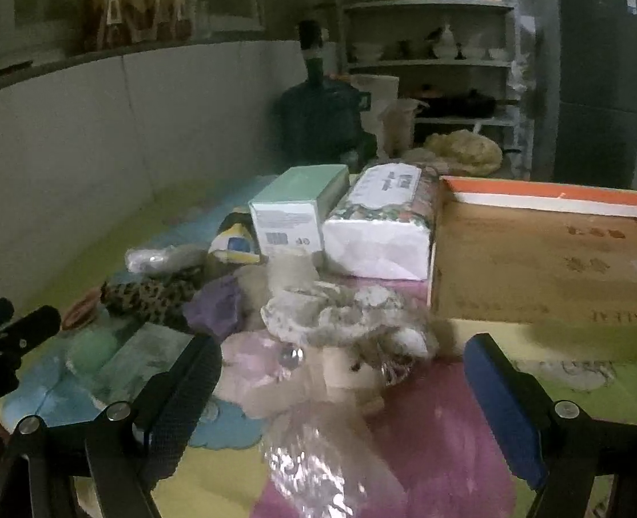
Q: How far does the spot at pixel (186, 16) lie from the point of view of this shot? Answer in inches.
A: Somewhere near 22.3 in.
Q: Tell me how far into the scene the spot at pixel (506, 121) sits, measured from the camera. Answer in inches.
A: Close to 67.3 in.
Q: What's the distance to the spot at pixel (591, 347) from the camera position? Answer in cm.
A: Its depth is about 16.5 cm.
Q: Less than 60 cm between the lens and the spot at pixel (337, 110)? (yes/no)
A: No
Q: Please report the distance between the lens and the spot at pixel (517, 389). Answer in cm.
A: Looks like 7.6 cm.
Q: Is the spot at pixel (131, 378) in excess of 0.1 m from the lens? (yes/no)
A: Yes
